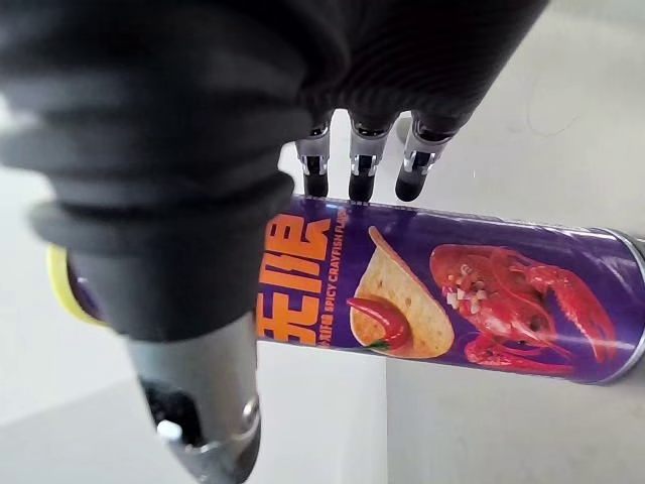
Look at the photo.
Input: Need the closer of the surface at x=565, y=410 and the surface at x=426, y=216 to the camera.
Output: The surface at x=426, y=216 is nearer.
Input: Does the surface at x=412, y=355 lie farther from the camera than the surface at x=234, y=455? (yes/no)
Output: yes
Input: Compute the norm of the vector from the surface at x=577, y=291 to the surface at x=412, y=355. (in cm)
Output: About 6.0 cm apart.
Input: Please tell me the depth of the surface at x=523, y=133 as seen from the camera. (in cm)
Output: The depth is 21.3 cm.
